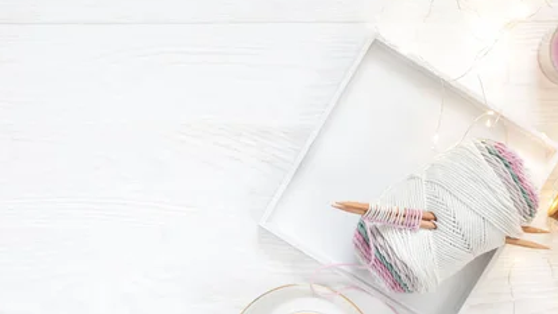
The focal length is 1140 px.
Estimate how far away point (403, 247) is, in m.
1.05
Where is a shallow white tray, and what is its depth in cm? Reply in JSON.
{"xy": [382, 158], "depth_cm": 113.4}
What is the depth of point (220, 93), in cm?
117.7
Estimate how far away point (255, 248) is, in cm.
116.8
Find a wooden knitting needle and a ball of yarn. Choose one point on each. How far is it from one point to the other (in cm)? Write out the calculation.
Wooden knitting needle: at (433, 225), depth ≈ 105.6 cm
Ball of yarn: at (460, 210), depth ≈ 104.9 cm
Difference across the image ≈ 2.7 cm
Depth difference = 105.6 − 104.9 = 0.7 cm
Total distance = √(difference across the image² + depth difference²) = √(2.7² + 0.7²) = 2.8 cm
